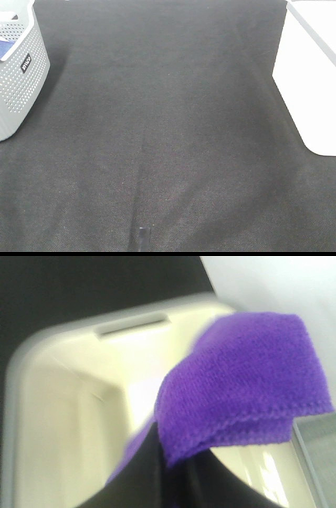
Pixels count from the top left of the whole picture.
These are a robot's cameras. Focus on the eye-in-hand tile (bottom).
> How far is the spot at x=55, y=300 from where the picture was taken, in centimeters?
Looks like 46.2 cm.
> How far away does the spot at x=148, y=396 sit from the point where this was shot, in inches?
Estimated at 16.7 in.
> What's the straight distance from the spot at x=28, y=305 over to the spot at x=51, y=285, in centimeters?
4.5 cm
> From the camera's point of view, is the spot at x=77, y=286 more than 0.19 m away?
Yes
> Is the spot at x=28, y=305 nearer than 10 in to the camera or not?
No
